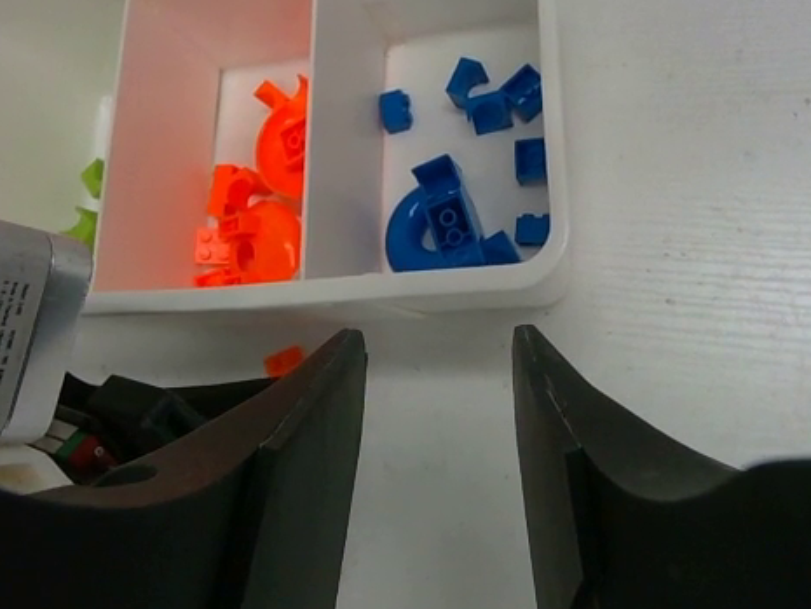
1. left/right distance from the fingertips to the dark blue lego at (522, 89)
Roughly 3.0 cm to the right for the dark blue lego at (522, 89).
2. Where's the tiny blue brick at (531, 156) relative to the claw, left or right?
It's right for the tiny blue brick at (531, 156).
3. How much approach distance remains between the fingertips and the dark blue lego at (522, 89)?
I'd say 14.5 cm.
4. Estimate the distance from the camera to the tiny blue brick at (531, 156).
That's 26.7 cm.
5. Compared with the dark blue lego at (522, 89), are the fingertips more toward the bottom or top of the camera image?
The fingertips are closer to the bottom edge than the dark blue lego at (522, 89).
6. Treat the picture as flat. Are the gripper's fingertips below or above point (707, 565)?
In the picture, the gripper's fingertips are above point (707, 565).
